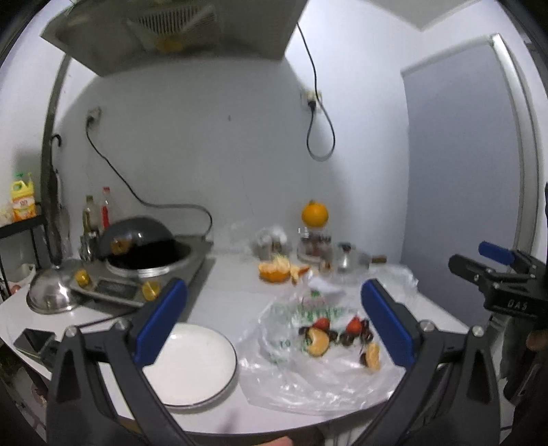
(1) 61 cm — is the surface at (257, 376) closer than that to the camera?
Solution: Yep
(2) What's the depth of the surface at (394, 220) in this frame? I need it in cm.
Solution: 94.1 cm
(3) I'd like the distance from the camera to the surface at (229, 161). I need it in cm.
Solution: 77.5 cm
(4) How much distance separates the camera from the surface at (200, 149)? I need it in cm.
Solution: 74.7 cm
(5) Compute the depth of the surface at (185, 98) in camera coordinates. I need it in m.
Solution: 0.696 m
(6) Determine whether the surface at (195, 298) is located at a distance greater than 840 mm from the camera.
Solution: Nope
